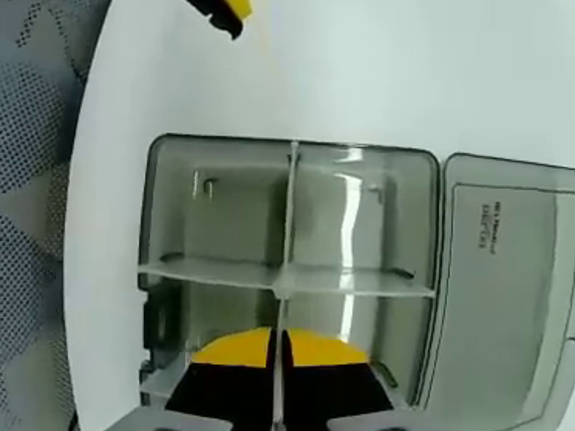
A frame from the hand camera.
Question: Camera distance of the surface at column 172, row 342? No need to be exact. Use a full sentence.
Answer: In this image, the depth of the surface at column 172, row 342 is roughly 5 inches.

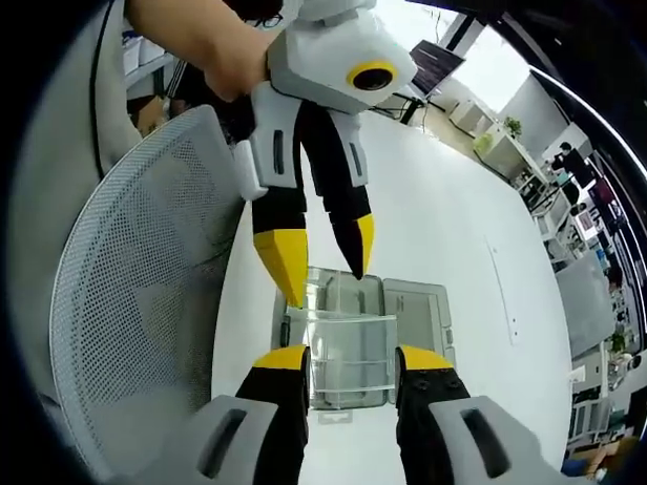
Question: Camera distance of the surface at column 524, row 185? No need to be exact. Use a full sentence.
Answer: In this image, the depth of the surface at column 524, row 185 is roughly 103 inches.

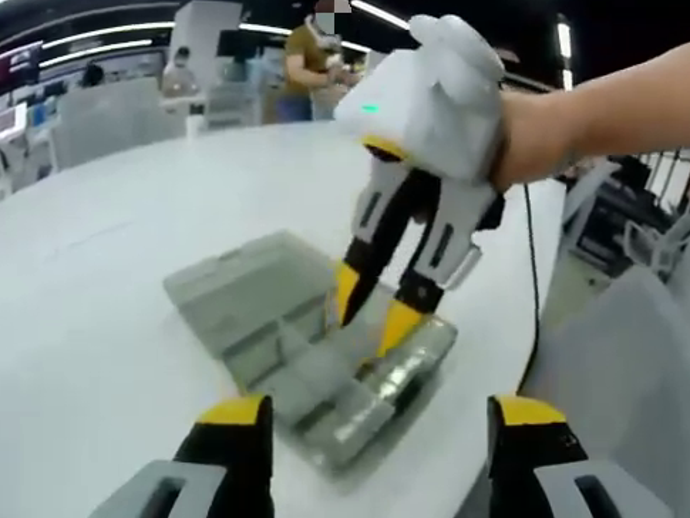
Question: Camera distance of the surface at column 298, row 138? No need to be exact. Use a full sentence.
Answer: In this image, the depth of the surface at column 298, row 138 is roughly 40 inches.

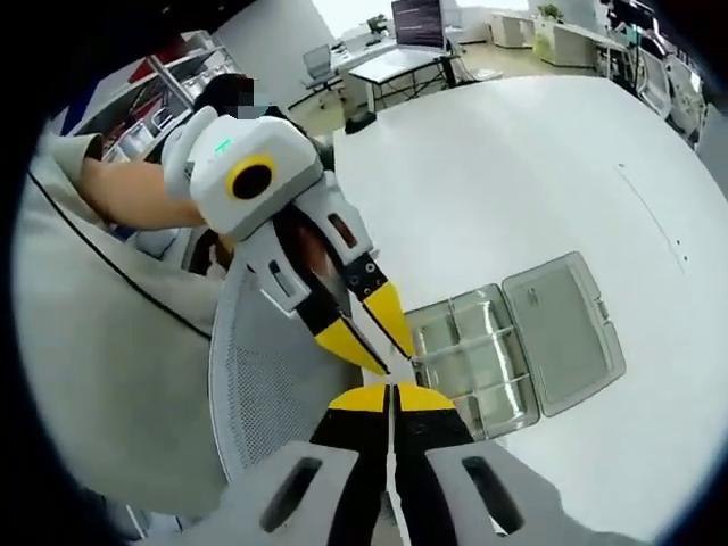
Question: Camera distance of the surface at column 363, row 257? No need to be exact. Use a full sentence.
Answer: In this image, the depth of the surface at column 363, row 257 is roughly 6 inches.

